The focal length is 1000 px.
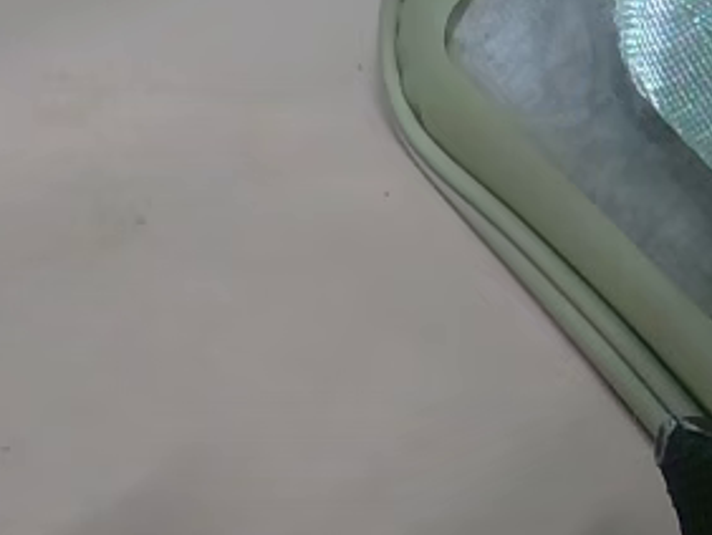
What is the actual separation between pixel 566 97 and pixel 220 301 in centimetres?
7.1

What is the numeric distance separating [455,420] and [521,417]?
11mm

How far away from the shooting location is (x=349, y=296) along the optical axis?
182 mm

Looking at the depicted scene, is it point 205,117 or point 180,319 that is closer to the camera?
point 180,319

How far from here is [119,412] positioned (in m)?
0.15

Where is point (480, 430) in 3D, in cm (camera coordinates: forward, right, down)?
(16.2, 2.0, 2.6)

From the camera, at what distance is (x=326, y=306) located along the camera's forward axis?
0.588 feet

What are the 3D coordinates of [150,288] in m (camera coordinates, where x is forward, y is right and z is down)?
(0.173, -0.036, 0.004)

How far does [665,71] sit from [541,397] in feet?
0.18

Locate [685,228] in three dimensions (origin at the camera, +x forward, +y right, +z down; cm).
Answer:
(16.4, 5.1, -0.6)

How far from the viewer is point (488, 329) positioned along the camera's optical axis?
18.2cm

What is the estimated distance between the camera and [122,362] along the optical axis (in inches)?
6.25

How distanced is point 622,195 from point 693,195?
0.01 metres

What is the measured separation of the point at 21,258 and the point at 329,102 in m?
0.09

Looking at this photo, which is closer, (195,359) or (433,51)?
(195,359)

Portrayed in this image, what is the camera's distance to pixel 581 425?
0.17 meters

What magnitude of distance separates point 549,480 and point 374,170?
8.2 centimetres

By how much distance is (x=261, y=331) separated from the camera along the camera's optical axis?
6.70 inches

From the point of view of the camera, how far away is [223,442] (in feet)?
0.49

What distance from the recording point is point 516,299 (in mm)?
190

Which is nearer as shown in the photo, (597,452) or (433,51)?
(597,452)
